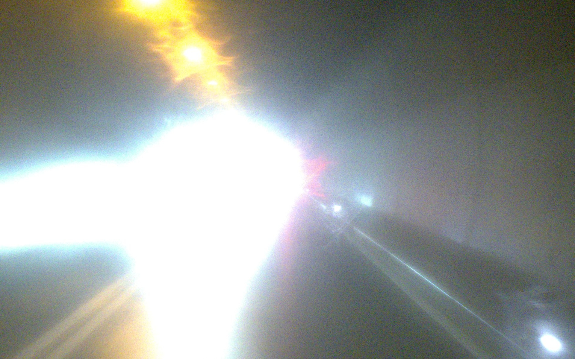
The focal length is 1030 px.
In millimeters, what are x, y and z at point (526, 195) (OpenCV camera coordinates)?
(3280, 264, 13968)

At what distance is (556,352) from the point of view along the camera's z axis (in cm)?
772

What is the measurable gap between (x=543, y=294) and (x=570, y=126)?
1.91 m

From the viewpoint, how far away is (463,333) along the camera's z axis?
9.19 m

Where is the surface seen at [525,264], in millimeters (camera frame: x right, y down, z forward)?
(3131, 1157, 13383)

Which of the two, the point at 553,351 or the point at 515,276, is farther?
the point at 515,276

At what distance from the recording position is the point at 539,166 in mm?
12927

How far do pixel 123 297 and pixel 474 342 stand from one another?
448 cm

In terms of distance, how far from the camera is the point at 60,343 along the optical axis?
28.5ft

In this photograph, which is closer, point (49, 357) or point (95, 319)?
point (49, 357)

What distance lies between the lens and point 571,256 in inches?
448

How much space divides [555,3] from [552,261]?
3028 mm

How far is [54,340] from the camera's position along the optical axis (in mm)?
8900

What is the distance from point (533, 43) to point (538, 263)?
2782mm

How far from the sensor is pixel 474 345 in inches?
348

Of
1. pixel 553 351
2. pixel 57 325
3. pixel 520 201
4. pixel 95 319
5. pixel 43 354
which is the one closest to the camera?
pixel 553 351

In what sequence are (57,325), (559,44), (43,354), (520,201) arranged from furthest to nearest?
(520,201)
(559,44)
(57,325)
(43,354)

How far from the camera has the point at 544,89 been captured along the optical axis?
1296 cm

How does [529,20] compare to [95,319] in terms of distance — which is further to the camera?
[529,20]

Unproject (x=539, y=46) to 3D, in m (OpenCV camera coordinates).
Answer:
(3.22, -1.63, 13.03)

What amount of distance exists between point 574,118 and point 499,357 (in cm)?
421

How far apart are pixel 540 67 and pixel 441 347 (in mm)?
4822

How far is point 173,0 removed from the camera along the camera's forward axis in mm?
20435
